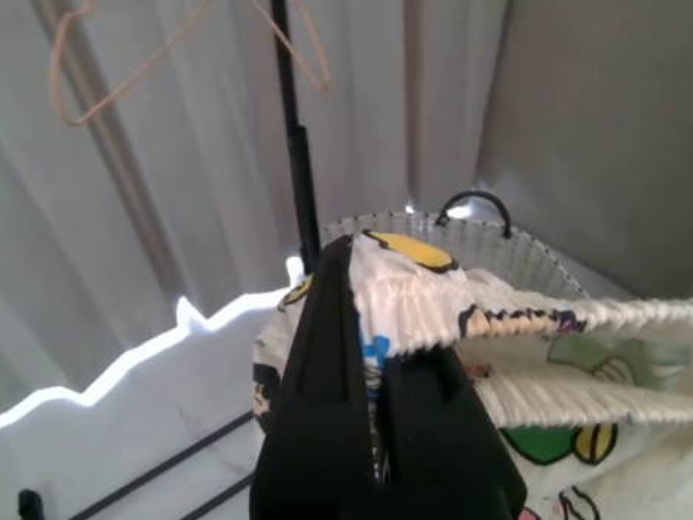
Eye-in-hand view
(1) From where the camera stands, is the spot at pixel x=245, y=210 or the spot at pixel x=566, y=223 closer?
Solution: The spot at pixel x=245, y=210.
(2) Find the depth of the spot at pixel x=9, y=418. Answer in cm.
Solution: Approximately 113.8 centimetres.
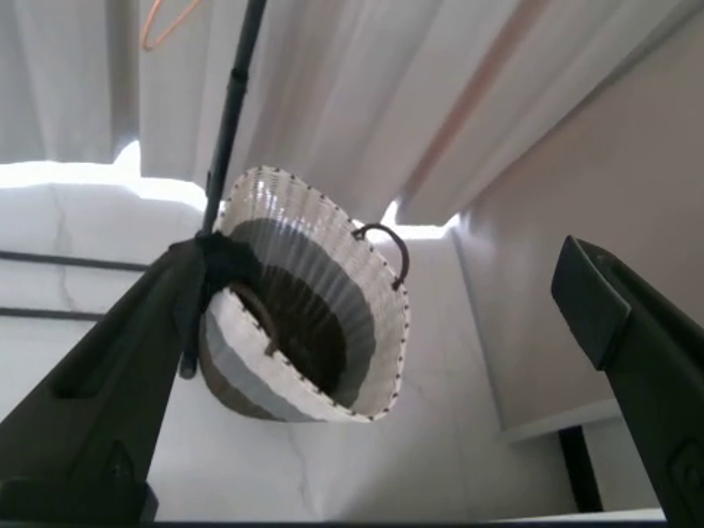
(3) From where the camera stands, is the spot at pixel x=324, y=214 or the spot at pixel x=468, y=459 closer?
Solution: The spot at pixel x=324, y=214.
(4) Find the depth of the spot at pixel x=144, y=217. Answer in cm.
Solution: Approximately 127.8 centimetres.
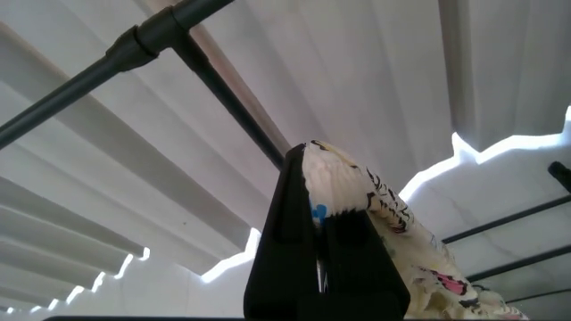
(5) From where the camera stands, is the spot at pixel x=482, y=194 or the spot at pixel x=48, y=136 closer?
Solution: The spot at pixel x=48, y=136.
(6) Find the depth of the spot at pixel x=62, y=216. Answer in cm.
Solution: Approximately 126.4 centimetres.
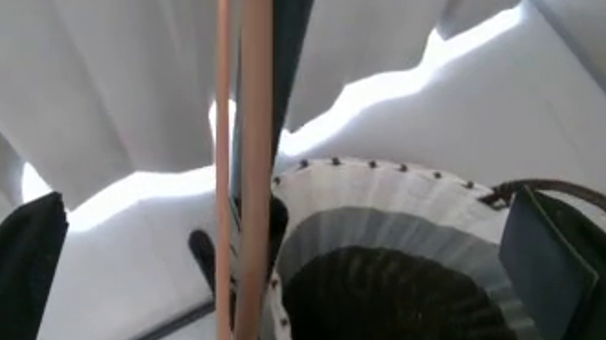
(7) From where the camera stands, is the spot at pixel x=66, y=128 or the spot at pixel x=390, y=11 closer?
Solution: The spot at pixel x=66, y=128.
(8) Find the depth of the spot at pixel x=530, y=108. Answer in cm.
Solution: Approximately 123.6 centimetres.
